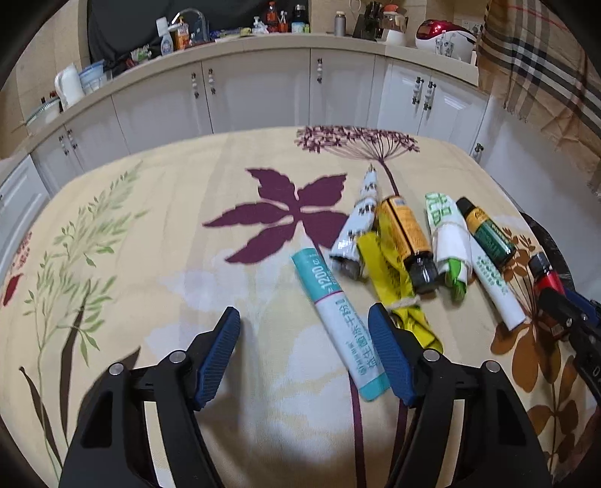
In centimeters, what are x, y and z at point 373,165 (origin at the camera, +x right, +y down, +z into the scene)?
(7.4, -9.1, 22.3)

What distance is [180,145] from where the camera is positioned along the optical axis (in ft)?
0.887

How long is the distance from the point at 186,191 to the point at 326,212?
135 millimetres

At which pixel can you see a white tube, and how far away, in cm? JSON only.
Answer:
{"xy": [496, 289], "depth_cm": 11.4}

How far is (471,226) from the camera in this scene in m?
0.155

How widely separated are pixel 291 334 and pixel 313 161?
0.173 m

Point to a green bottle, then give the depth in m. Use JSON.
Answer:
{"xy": [488, 235], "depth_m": 0.140}

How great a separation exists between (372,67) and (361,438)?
1.167 m

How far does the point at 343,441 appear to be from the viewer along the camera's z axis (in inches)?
3.21

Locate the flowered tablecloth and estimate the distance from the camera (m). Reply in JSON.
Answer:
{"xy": [158, 240], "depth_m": 0.157}

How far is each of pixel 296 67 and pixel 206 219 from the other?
0.912 m

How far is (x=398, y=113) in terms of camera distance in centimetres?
79.9

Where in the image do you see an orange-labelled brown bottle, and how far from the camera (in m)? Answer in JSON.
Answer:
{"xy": [408, 237], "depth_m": 0.134}

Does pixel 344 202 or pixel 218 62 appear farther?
pixel 218 62

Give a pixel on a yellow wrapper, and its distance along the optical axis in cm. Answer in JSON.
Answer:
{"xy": [391, 278], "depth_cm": 11.9}

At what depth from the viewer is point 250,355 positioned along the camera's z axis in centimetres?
11.0

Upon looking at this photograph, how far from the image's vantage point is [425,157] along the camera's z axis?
24.3cm

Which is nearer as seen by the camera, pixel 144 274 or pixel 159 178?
pixel 144 274

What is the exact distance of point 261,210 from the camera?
0.581 ft

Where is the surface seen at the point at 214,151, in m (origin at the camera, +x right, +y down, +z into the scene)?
(-0.109, -0.122, 0.246)

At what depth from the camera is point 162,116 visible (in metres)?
0.721

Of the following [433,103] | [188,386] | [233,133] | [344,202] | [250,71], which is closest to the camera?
[188,386]
